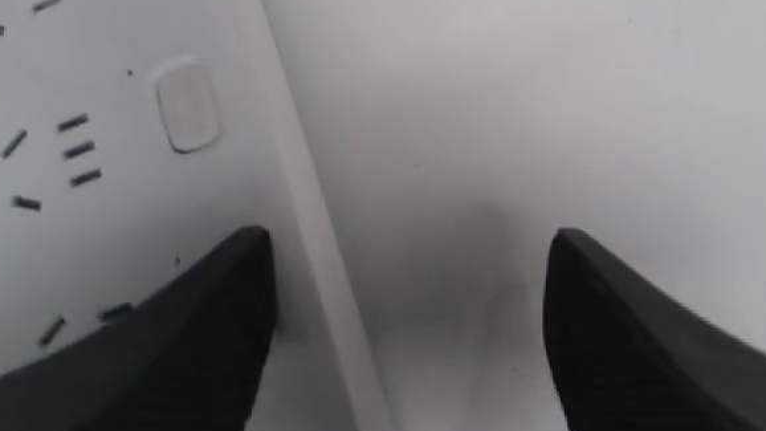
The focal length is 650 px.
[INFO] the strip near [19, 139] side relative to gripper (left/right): left
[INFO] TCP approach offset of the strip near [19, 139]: 3.3 cm
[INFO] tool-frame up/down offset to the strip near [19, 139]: up 2.1 cm
